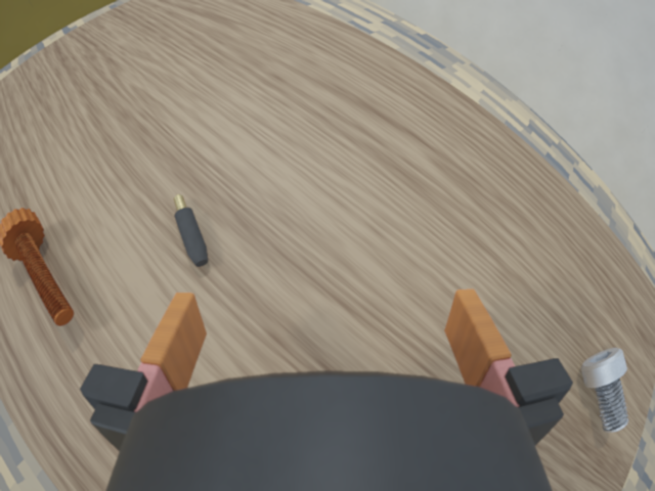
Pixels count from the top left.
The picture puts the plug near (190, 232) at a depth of 5.5 inches.
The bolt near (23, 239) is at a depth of 4.4 inches.
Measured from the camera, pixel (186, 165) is 6.6 inches away.
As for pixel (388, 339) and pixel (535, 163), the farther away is pixel (535, 163).
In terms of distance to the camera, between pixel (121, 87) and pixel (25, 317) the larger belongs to pixel (121, 87).
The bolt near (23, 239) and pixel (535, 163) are 14.1 inches apart.
